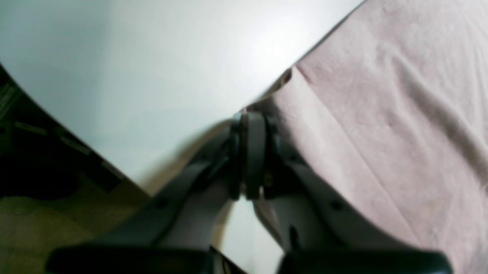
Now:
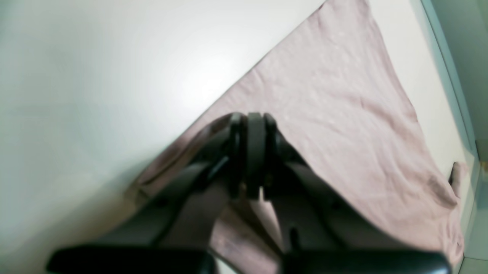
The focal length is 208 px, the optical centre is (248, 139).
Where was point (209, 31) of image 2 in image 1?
out of view
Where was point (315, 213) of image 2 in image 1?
on the gripper
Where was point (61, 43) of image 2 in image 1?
out of view
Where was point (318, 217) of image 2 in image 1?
on the gripper
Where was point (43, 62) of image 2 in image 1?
out of view
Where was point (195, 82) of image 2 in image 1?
out of view
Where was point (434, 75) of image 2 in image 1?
out of view
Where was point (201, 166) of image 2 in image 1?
on the gripper
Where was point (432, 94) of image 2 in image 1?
out of view
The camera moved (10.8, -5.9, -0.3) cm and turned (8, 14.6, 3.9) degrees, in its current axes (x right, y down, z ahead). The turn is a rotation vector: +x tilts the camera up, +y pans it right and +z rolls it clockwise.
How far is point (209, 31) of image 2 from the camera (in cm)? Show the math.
Same point in image 1: out of view, so can't triangulate
Depth: about 19.3 cm
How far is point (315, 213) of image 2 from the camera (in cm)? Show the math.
Same point in image 1: it moves with the camera, so can't triangulate
Depth: about 6.4 cm
